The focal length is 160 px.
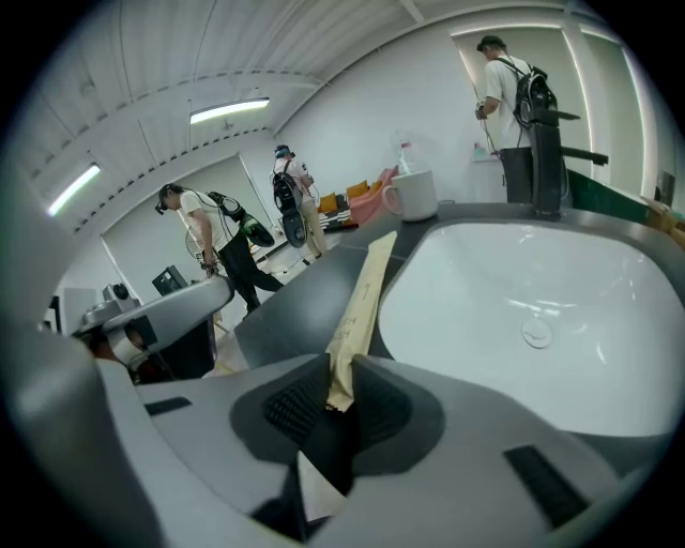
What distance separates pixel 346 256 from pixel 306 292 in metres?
0.102

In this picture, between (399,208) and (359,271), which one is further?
(399,208)

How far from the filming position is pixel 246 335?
8.06 inches

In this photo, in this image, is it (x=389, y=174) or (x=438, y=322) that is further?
(x=389, y=174)

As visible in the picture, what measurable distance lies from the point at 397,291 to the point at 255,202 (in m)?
4.348

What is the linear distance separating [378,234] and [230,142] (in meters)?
4.469

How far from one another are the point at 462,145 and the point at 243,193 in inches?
169.87

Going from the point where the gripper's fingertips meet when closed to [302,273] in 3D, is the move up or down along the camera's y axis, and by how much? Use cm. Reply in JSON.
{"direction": "up", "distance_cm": 5.6}

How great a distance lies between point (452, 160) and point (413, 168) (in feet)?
1.879

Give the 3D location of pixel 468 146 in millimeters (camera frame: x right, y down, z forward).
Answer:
(1605, -1680, 1441)

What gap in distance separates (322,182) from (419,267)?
12.370ft

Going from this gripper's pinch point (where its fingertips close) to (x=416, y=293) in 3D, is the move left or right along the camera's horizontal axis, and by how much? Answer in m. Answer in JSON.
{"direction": "right", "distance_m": 0.092}

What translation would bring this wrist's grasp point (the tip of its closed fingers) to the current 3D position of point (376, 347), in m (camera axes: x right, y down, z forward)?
(0.035, 0.012, 0.030)

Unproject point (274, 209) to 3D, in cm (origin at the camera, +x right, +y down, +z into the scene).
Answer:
(-176.5, -165.9, 369.7)

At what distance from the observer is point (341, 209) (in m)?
3.186

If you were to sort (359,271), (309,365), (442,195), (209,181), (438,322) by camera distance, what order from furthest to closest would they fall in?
(209,181), (442,195), (359,271), (438,322), (309,365)

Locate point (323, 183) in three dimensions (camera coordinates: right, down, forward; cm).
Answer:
(-47.0, -205.3, 330.6)

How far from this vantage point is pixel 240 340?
19.9 centimetres

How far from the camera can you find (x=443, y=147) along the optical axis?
5.392 feet

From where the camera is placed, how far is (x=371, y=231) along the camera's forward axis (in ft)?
1.148

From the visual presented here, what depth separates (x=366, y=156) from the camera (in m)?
2.399

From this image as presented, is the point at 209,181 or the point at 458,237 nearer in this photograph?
the point at 458,237

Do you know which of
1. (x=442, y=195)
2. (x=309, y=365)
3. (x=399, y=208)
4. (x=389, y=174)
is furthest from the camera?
(x=442, y=195)

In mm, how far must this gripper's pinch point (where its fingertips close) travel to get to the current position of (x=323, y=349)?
49

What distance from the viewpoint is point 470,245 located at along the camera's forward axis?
0.222m

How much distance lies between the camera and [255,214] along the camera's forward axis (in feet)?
11.549

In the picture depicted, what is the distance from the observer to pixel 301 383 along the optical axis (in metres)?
0.078
